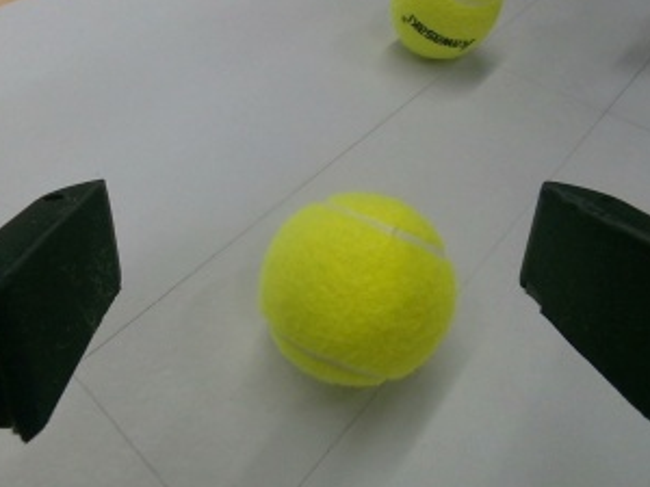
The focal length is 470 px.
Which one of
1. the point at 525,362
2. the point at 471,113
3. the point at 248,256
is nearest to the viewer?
the point at 525,362

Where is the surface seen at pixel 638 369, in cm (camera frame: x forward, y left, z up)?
(7.6, -4.8, -1.9)

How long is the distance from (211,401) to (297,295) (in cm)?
6.2

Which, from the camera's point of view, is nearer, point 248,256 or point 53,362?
point 53,362

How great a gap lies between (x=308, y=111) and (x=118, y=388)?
0.18m

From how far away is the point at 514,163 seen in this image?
0.26 metres

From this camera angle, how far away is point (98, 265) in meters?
0.09

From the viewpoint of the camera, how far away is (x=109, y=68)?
29.8 centimetres

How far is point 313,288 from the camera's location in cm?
13.9

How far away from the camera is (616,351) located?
8.0 cm

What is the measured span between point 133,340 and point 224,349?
0.04m

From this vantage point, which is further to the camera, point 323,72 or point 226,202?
point 323,72

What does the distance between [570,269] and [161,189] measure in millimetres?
197

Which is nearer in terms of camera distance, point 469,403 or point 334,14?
point 469,403

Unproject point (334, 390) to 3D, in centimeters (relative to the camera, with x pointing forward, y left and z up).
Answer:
(17.8, -0.3, -5.5)

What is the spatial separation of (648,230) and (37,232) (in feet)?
0.31

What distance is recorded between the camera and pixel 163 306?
19.4cm

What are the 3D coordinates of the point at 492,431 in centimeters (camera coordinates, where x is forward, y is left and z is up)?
(17.2, -6.0, -6.7)

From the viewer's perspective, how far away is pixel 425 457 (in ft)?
0.54

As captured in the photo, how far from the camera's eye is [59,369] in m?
0.07

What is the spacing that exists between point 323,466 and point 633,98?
11.49 inches

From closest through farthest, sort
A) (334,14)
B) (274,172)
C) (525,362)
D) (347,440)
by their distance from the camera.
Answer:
1. (347,440)
2. (525,362)
3. (274,172)
4. (334,14)

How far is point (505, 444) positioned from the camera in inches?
6.68
